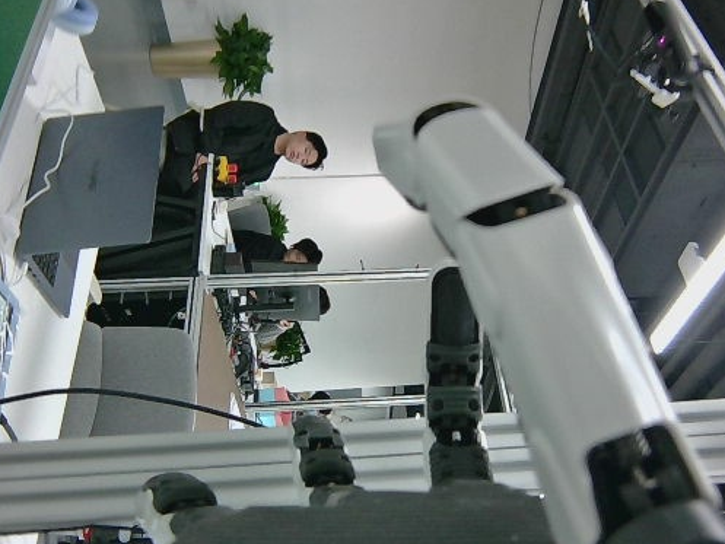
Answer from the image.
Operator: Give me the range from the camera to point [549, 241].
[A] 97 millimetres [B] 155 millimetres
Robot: [A]
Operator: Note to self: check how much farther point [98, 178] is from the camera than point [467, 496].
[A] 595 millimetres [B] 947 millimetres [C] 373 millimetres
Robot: [B]
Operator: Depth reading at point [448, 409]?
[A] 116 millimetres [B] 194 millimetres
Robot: [B]
